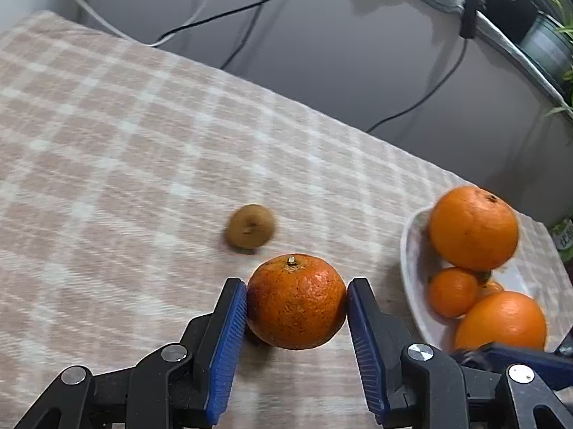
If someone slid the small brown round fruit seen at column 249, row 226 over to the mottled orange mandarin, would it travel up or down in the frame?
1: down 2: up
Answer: 1
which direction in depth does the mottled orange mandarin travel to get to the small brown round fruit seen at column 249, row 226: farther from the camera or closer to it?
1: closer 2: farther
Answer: 2
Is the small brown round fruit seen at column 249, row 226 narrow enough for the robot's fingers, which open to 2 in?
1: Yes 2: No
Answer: 1
